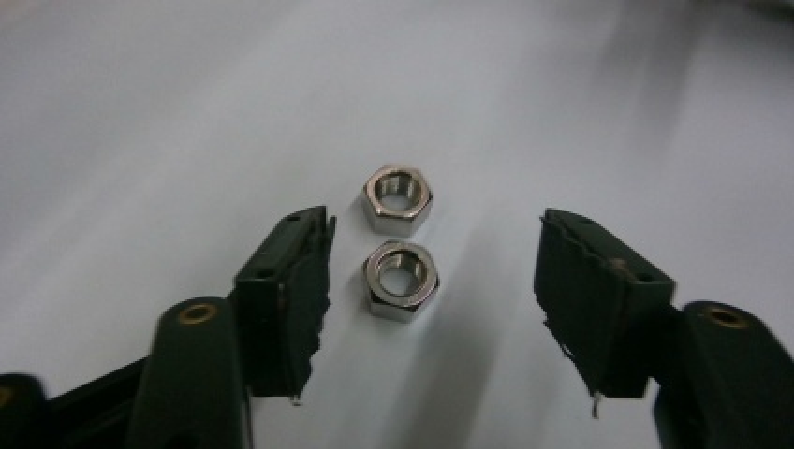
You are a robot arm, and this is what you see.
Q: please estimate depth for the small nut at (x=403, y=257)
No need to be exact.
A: 13 cm.
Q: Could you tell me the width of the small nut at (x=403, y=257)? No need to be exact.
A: 2 cm.
